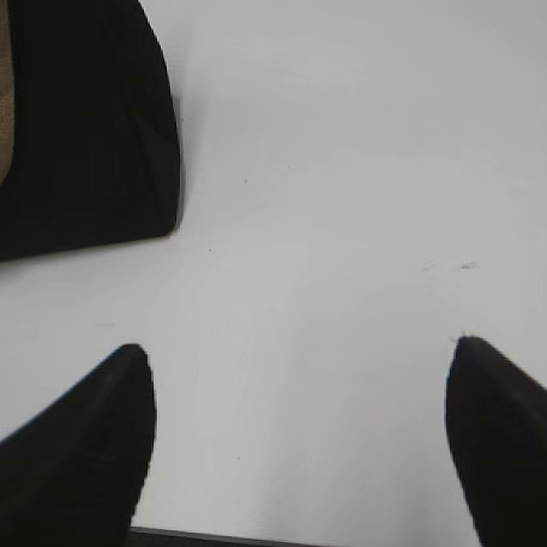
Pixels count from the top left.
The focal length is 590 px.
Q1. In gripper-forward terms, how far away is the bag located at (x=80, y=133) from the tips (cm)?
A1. 24.3 cm or so.

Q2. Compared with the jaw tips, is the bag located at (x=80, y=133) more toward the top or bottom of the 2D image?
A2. The bag located at (x=80, y=133) is nearer the top of the 2D image than the jaw tips.

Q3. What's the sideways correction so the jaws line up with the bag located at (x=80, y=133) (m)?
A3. Around 0.123 m to the left.

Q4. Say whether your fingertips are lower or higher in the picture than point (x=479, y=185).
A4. In the picture, the fingertips appear lower than point (x=479, y=185).

